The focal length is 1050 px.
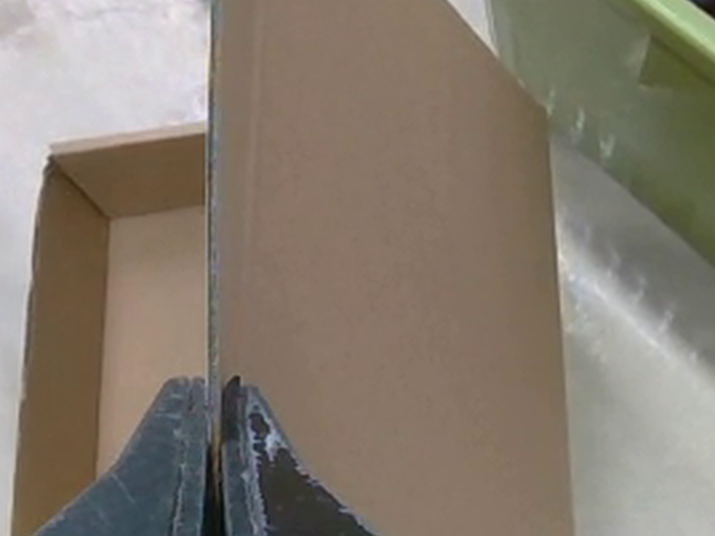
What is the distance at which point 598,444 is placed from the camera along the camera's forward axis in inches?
16.49

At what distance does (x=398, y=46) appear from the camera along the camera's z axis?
24.7cm

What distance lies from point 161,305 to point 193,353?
2.5 centimetres

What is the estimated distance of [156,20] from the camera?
1.837ft

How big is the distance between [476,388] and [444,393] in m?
0.025

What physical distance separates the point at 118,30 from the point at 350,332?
1.341ft

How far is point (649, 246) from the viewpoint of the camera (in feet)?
1.486

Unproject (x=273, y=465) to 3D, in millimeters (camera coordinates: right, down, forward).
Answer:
(-9, 20, 107)

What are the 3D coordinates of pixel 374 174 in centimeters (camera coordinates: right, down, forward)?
(0.3, -2.0, 22.3)

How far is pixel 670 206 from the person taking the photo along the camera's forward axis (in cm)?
41.6

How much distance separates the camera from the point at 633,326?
1.438 ft

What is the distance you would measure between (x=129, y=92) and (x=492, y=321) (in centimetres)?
31.3

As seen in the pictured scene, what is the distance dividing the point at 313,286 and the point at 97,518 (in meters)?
0.100

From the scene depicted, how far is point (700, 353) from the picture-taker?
1.409 ft

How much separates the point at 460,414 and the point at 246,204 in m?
0.106

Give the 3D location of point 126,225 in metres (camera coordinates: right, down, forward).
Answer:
(-0.101, -0.019, 0.451)

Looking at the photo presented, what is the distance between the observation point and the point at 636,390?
42.7 cm

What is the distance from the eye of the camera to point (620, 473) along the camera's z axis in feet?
1.355
